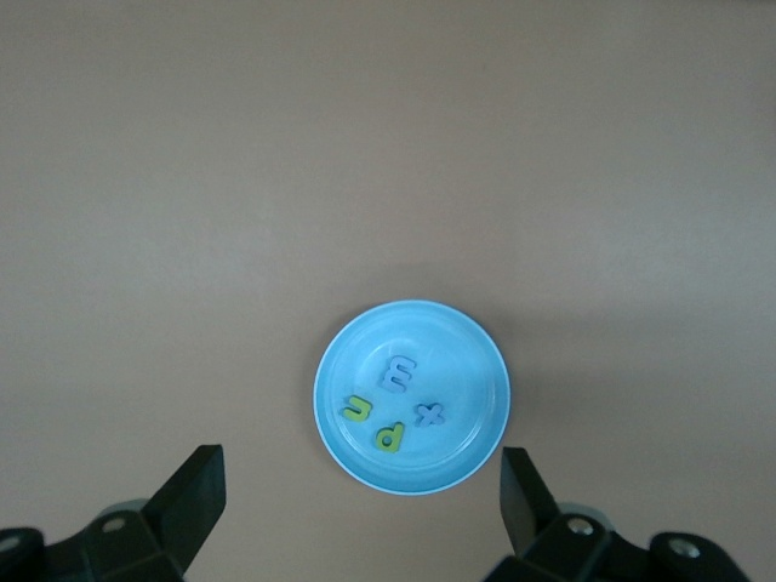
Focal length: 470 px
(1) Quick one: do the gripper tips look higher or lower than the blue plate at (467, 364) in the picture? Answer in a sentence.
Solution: In the picture, the gripper tips appear lower than the blue plate at (467, 364).
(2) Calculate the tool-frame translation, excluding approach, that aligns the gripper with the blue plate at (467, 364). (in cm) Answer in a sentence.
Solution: It's 8.9 cm to the right and 3.8 cm down.
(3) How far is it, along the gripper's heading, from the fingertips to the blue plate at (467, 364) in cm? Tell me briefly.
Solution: Close to 32.9 cm.
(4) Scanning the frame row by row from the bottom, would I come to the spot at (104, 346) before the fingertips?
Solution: No.
